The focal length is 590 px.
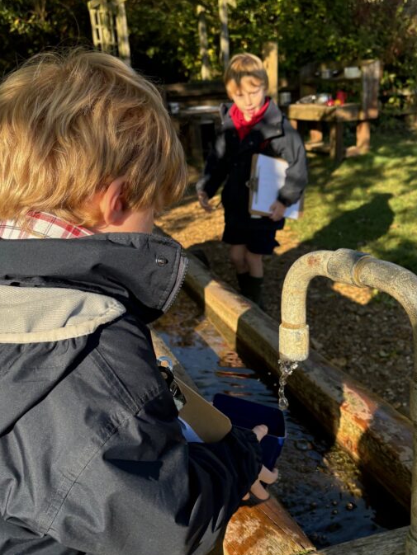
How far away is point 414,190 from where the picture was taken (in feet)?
24.7

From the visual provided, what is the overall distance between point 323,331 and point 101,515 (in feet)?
11.5

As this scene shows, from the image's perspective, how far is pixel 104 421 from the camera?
1012 mm

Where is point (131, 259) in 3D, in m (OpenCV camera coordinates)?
(-0.15, -0.03, 1.15)

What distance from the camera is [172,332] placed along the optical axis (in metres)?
3.85

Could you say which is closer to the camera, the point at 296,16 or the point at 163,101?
the point at 163,101

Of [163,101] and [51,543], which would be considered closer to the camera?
[51,543]

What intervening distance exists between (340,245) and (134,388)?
5.12 m

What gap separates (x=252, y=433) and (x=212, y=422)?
109 mm

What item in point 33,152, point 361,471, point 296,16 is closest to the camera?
point 33,152

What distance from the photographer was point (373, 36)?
11732 millimetres

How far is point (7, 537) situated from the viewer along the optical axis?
1052 mm

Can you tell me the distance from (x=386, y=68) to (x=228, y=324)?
35.5 feet

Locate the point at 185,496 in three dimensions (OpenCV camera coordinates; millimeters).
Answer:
(-43, 408, 1083)

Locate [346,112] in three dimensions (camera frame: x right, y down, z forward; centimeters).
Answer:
(209, -249, 908)

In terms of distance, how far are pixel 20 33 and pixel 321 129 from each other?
6579 mm

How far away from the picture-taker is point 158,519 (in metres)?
1.04

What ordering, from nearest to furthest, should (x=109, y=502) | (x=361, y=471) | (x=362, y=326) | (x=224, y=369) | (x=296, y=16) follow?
(x=109, y=502), (x=361, y=471), (x=224, y=369), (x=362, y=326), (x=296, y=16)

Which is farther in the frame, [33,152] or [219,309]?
[219,309]

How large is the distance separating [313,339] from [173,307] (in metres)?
1.02

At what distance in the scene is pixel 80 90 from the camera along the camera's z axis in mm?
1216

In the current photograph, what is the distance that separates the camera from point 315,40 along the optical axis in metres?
11.7

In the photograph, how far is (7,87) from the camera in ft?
4.21
